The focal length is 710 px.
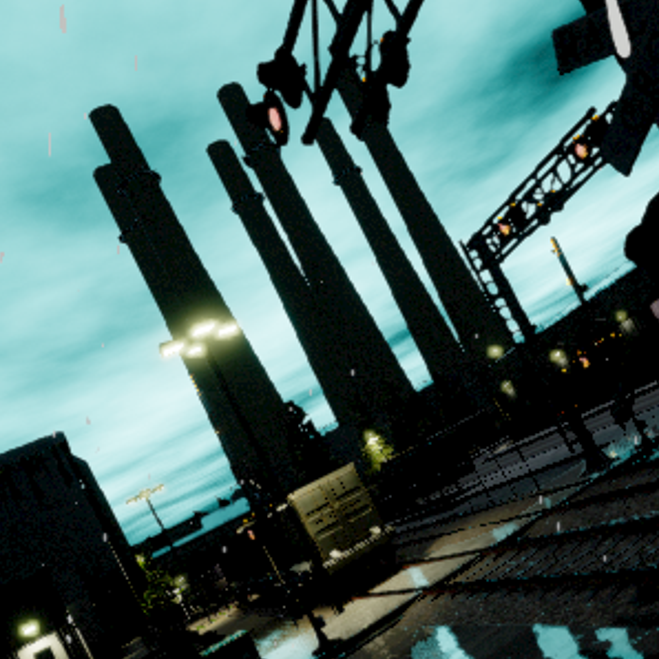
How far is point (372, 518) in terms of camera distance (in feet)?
81.5

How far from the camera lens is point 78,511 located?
4887 centimetres

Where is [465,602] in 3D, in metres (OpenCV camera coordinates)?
(2.99, 6.03, 14.70)

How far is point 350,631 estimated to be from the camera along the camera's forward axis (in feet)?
58.6

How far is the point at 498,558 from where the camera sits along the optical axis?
17.4 metres

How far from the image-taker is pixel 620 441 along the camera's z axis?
26.1m

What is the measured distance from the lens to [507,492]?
33.6m

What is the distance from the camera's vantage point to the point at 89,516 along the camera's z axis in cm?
4892

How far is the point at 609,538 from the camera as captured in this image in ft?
43.6

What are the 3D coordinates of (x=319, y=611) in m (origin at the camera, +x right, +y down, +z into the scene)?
(-0.26, 10.25, 25.08)

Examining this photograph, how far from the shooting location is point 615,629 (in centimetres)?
884
